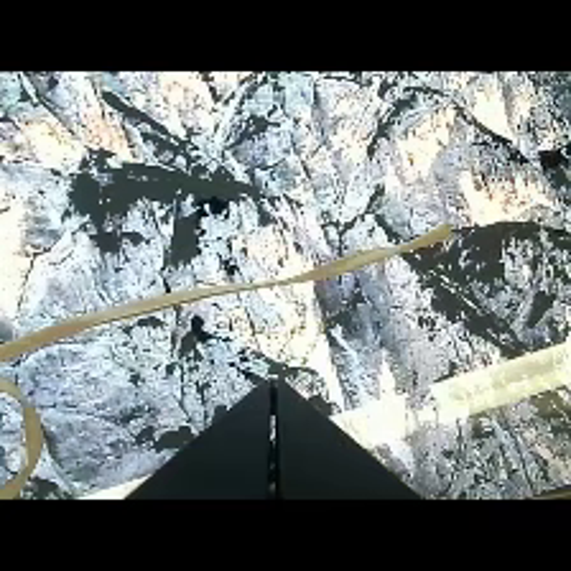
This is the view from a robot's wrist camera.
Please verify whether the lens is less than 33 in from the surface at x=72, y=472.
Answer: Yes
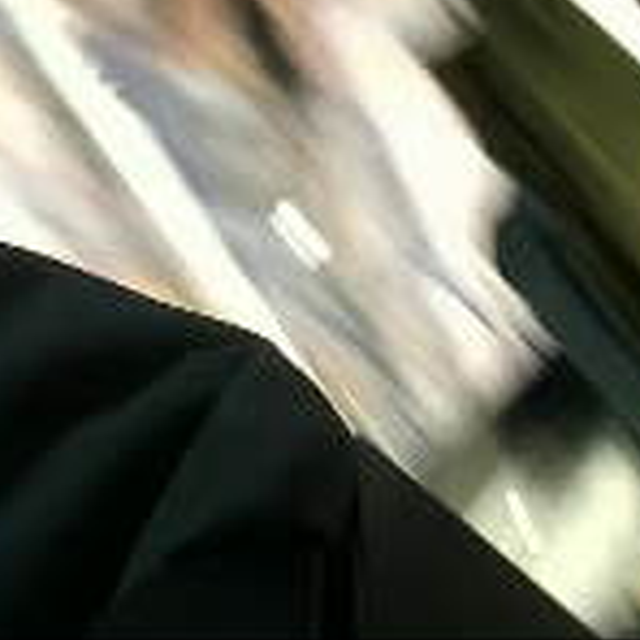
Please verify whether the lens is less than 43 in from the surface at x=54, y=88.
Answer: Yes
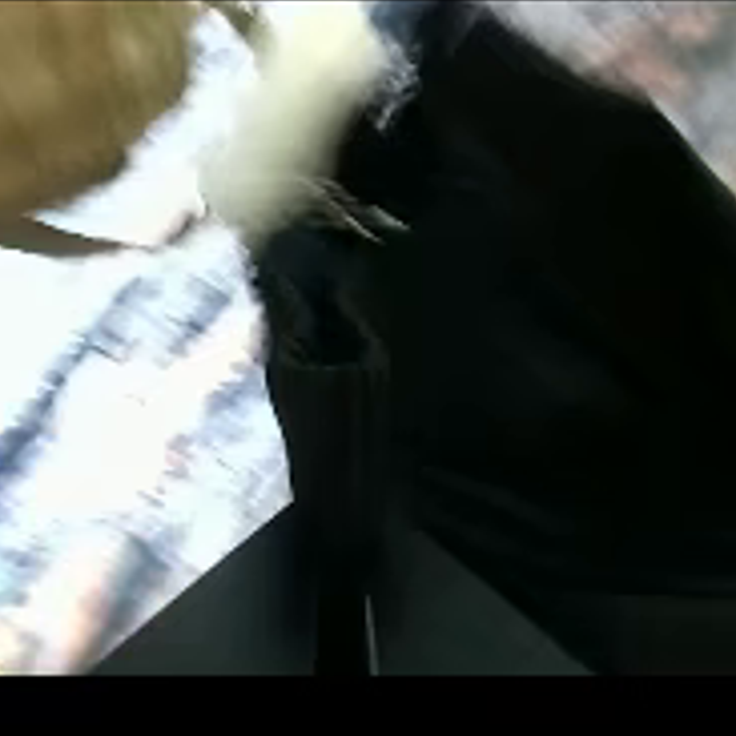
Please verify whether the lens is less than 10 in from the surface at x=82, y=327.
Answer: No
